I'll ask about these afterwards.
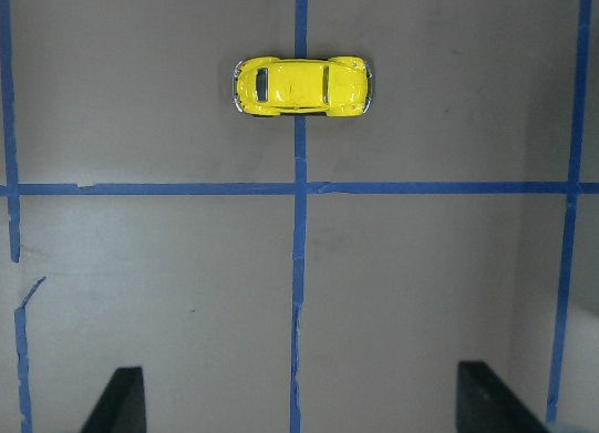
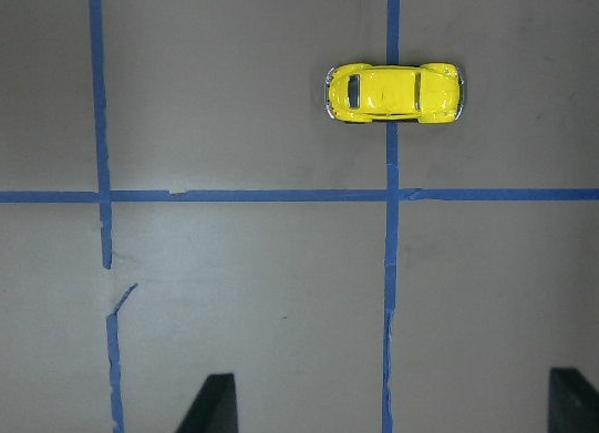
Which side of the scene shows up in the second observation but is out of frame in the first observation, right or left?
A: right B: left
B
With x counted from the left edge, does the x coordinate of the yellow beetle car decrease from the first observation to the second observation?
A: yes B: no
B
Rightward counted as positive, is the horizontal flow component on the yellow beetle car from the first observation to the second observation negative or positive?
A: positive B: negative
A
